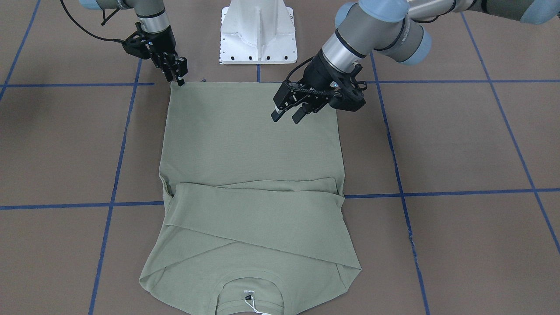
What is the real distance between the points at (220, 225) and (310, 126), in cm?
39.7
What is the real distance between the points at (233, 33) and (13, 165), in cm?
77.0
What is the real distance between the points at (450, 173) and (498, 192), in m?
0.144
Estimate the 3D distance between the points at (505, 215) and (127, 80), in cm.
120.4
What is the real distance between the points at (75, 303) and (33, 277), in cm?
12.7
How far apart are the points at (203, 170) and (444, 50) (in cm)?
94.9
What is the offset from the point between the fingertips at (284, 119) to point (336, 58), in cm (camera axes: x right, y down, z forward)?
9.5, -9.3, -14.8
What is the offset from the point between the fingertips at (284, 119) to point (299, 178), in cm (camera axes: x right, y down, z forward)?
4.4, 14.7, 15.0
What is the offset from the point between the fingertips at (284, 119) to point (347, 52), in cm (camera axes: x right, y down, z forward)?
11.3, -10.0, -16.1
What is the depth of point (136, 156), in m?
0.870
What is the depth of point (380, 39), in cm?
53.3
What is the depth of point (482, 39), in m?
1.130
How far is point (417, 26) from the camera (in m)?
0.562
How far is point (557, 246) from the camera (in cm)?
81.1
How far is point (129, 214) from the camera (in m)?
0.805
